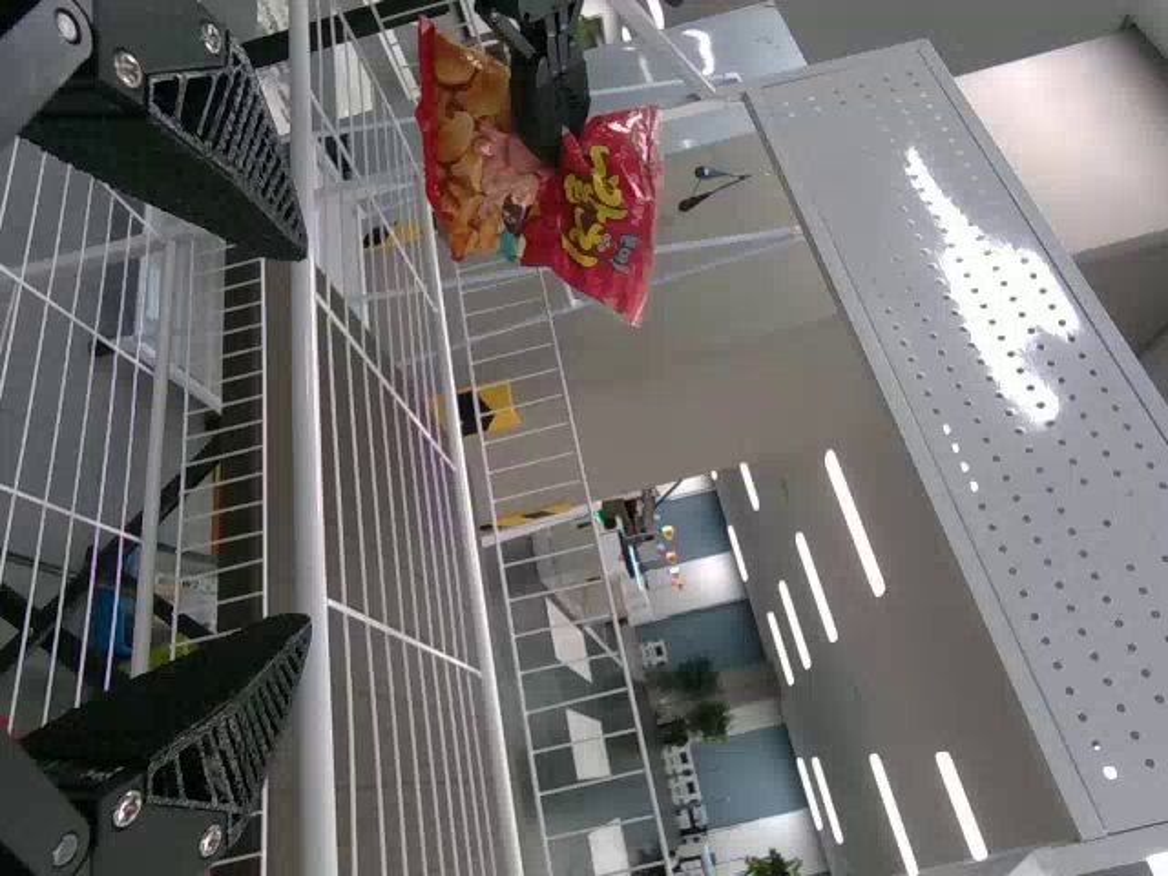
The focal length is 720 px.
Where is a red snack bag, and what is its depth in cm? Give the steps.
Location: (590, 227)
Edge pixels: (583, 290), (603, 115)
Apparent size = sqrt((603 - 583)^2 + (290 - 115)^2) = 176 px
Real size ≈ 14.0 cm
Distance = focal length * real size / apparent size = 720 * 14.0 / 176 = 57.3 cm
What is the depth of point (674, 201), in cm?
199.1
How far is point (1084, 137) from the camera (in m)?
1.841
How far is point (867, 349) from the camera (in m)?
0.582
